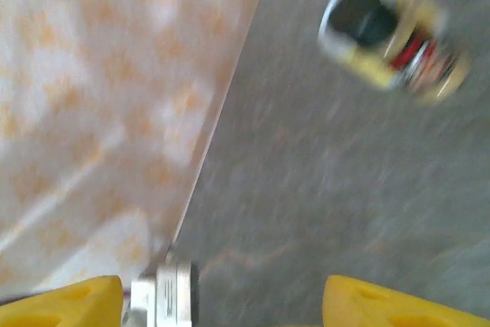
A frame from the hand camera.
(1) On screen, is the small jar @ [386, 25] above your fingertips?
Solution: yes
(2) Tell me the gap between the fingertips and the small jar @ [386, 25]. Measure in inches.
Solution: roughly 7.8 inches
